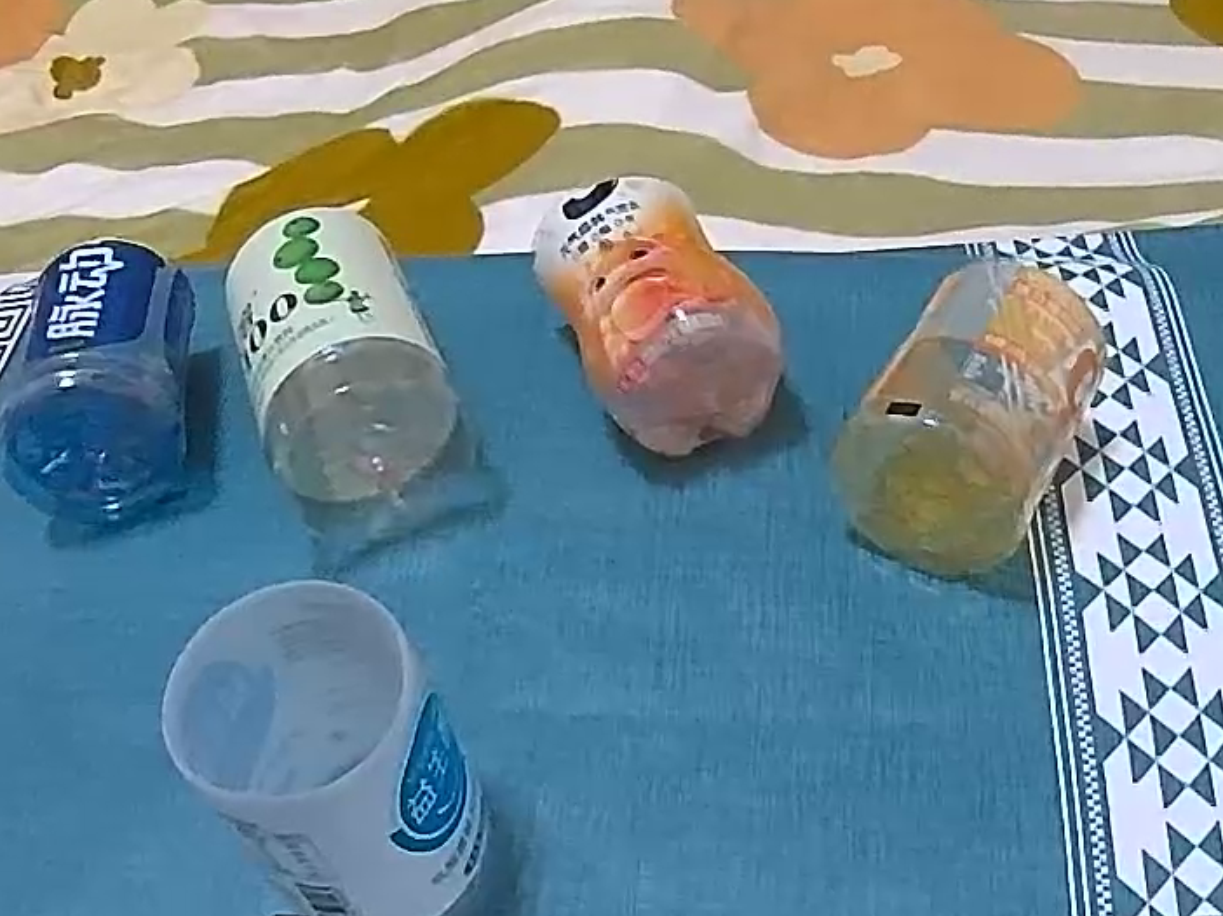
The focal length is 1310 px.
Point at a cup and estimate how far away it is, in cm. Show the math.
Pixel: (300, 709)
Edges: (214, 614), (463, 892)
Apparent size = sqrt((463 - 214)^2 + (892 - 614)^2) = 373 px
Real size: about 8.8 cm
Distance = focal length * real size / apparent size = 1310 * 8.8 / 373 = 30.9 cm
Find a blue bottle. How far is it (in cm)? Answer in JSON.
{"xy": [96, 427], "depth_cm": 37.1}
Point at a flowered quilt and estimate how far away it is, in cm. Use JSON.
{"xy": [1046, 2], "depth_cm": 91.7}
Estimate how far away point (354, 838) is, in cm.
26.7
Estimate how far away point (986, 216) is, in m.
0.742
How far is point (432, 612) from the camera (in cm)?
37.4
